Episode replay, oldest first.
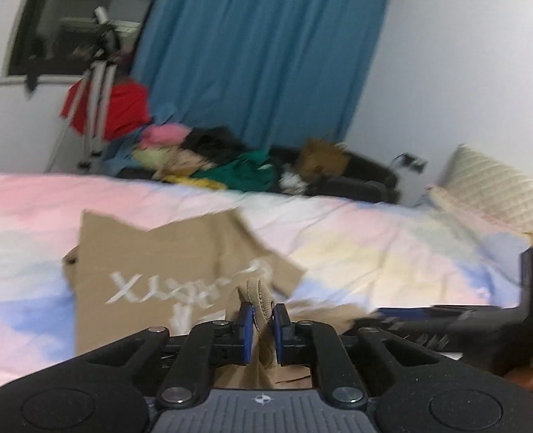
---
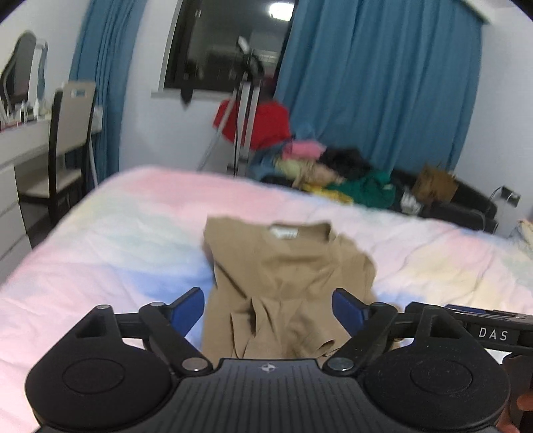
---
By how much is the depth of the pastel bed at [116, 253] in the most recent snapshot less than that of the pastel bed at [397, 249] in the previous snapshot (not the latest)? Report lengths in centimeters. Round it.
44
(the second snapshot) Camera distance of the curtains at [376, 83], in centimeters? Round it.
144
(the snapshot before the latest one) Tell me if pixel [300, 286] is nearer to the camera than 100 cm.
yep
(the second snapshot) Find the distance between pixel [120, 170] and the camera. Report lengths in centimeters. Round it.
164
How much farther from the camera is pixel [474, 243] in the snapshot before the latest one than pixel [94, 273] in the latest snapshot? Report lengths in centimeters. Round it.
86
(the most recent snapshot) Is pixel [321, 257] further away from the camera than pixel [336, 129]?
nope
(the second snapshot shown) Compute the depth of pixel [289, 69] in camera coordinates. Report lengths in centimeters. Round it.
132
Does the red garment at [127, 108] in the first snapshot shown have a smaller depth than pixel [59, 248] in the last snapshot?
nope
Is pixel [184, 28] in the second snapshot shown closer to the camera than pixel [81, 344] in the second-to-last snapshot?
nope
